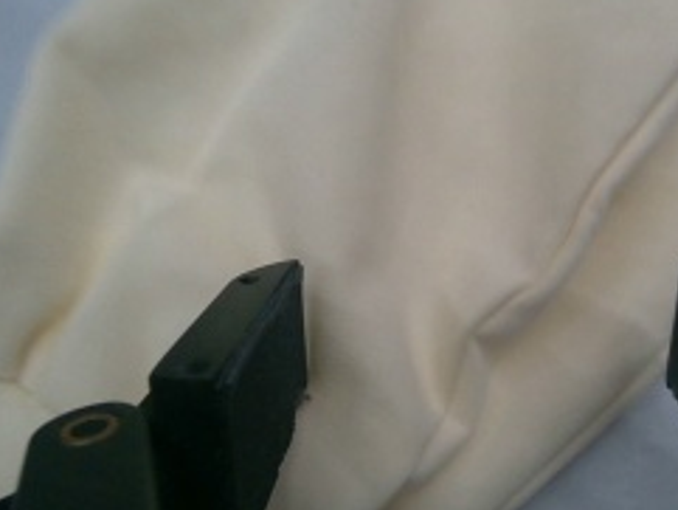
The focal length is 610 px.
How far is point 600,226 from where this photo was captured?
121 millimetres

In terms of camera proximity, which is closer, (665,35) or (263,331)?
(263,331)

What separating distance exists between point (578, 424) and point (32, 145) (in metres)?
0.142

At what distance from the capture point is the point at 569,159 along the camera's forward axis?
0.121 m

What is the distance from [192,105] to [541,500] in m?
0.122

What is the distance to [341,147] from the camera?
0.129 meters

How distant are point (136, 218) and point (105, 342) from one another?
0.097ft

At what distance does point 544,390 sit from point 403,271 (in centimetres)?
3.5

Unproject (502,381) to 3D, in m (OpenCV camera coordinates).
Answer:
(0.031, 0.024, 0.112)

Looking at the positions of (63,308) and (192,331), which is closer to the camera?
(192,331)

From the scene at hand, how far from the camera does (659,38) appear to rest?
12.2 centimetres

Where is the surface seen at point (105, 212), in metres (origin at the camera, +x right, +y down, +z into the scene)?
(-0.055, -0.010, 0.158)

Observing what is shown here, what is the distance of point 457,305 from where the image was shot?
0.374 ft

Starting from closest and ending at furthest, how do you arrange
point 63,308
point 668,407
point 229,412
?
point 229,412, point 668,407, point 63,308

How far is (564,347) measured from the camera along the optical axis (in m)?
0.112

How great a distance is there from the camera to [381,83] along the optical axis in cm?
13.4

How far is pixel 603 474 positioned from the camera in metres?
0.120

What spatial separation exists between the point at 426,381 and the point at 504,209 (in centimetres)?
3.9

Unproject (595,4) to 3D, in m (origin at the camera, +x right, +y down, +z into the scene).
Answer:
(0.056, -0.056, 0.129)

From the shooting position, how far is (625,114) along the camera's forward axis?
119mm

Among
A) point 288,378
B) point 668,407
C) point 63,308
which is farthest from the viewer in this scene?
point 63,308

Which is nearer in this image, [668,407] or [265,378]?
[265,378]
